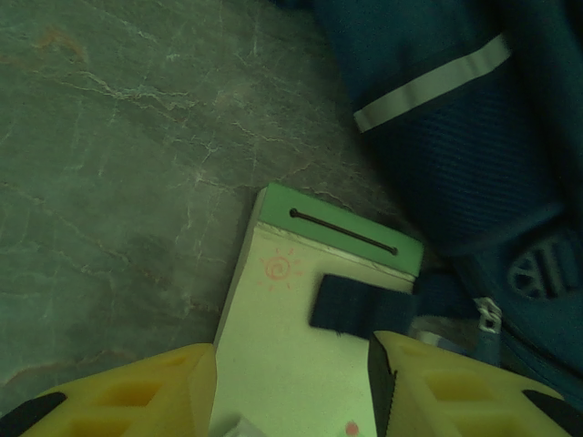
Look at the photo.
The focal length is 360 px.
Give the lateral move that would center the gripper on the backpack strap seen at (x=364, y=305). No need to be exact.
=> 3 cm to the right
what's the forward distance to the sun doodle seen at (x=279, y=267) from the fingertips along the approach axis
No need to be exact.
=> 6 cm
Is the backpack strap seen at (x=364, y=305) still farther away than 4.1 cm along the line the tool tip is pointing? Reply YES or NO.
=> YES
